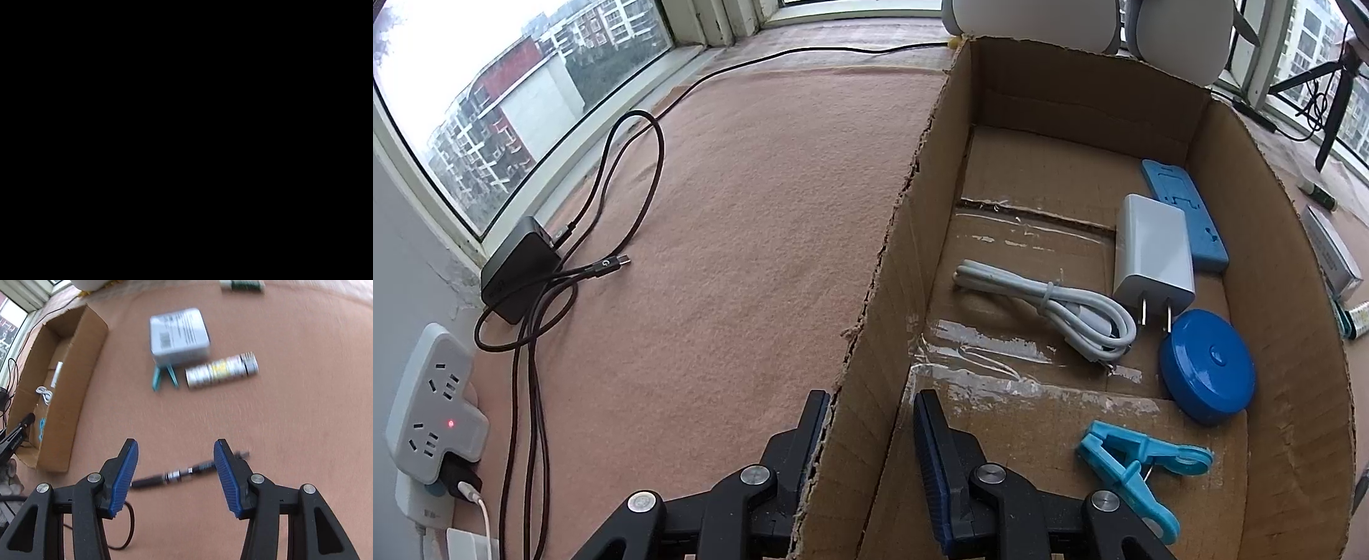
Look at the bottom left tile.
is the silver-and-yellow cylindrical tube at column 221, row 369 over 10 millimetres wide
[A] No
[B] Yes
B

How far does the green-and-white tube at column 242, row 285 lie from the point of view of this shot?
[A] 320 millimetres
[B] 226 millimetres
B

